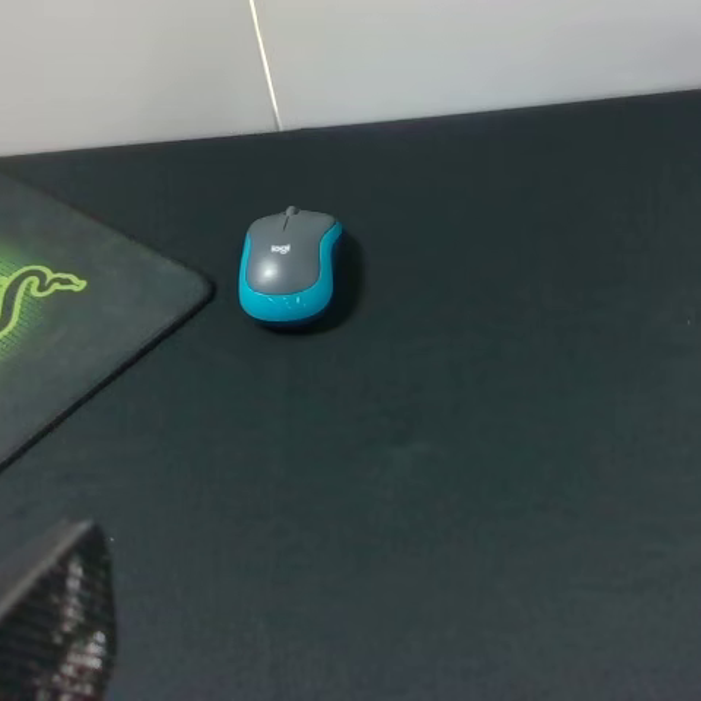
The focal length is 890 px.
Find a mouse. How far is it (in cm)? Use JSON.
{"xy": [289, 249], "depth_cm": 50.1}
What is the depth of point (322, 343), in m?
0.499
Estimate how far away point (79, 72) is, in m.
0.612
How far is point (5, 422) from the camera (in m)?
0.474
